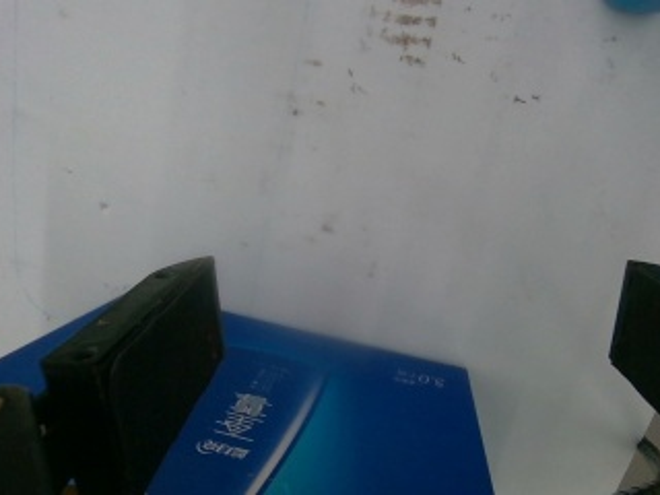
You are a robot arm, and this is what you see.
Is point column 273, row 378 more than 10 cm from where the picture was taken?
Yes

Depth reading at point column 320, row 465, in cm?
Approximately 20.1 cm

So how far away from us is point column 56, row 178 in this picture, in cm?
Approximately 32.3 cm

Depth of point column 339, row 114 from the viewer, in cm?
Approximately 28.0 cm

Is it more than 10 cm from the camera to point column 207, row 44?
Yes

